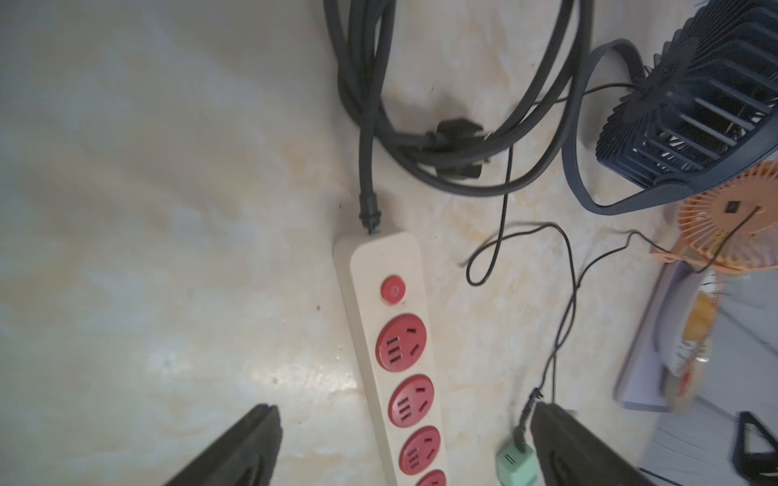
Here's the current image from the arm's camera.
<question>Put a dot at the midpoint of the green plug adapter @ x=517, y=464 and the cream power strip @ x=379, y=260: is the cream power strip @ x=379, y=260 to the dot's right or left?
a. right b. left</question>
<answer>b.</answer>
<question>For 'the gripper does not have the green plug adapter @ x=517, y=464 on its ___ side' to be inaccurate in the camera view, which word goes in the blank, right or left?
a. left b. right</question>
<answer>b.</answer>
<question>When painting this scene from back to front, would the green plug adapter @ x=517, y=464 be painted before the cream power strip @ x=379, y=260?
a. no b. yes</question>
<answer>b.</answer>
